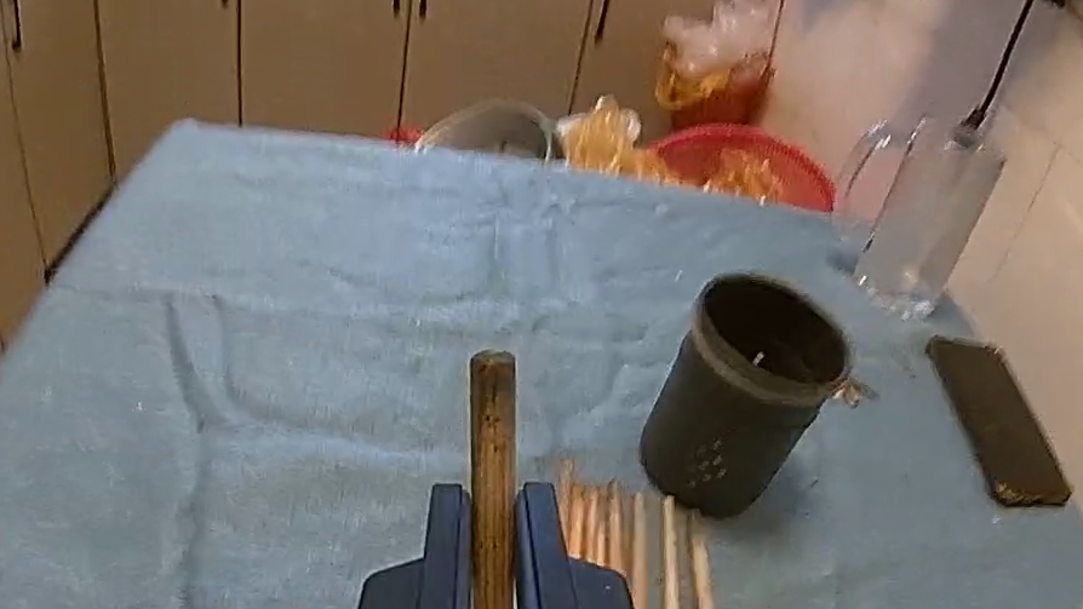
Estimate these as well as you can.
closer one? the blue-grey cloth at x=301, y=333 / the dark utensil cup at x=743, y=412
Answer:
dark utensil cup
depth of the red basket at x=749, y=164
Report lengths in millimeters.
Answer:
1008
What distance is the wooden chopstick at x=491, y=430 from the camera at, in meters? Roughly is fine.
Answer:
0.12
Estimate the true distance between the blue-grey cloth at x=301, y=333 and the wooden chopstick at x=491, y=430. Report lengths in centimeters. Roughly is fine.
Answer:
33
